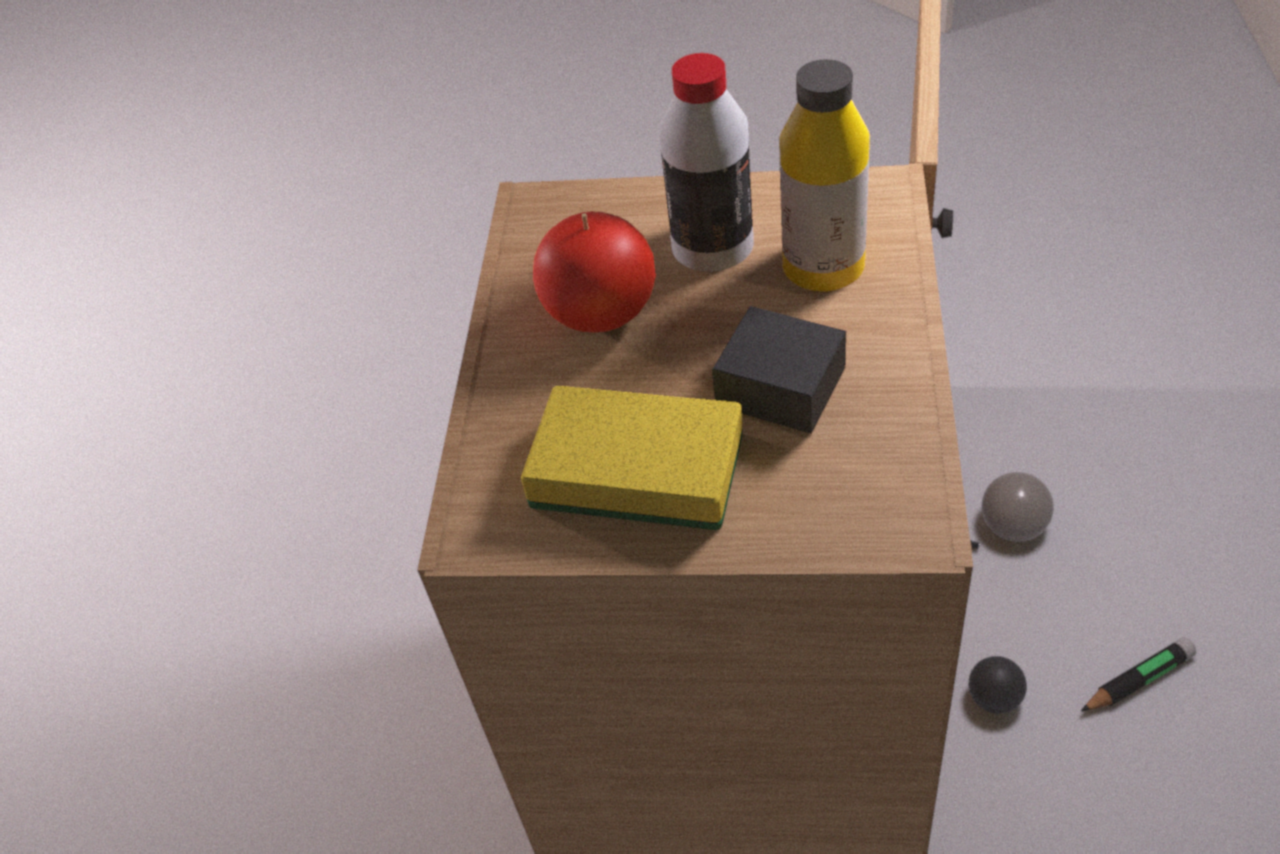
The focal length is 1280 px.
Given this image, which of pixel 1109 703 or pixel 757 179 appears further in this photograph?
pixel 1109 703

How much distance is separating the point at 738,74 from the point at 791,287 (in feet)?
3.635

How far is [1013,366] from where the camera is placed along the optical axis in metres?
1.389

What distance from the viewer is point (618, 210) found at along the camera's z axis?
2.739 ft

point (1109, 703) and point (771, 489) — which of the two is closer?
point (771, 489)

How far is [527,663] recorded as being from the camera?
720 mm

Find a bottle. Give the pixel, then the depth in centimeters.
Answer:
(706, 167), 72.8 centimeters

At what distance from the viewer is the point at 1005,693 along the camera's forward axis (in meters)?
1.092

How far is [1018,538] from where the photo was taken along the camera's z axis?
3.976 ft

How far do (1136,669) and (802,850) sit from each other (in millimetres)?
402

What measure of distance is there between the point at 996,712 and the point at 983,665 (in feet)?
0.136

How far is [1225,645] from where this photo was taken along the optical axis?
1.146 m

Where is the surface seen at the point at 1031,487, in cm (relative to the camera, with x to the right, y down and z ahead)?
(36.7, 5.7, 120.1)

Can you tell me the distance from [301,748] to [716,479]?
0.687m

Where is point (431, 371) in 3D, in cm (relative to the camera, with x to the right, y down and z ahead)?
(-24.0, -6.4, 147.8)

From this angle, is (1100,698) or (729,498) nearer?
(729,498)

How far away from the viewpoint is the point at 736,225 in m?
0.766

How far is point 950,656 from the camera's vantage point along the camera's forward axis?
2.250 ft
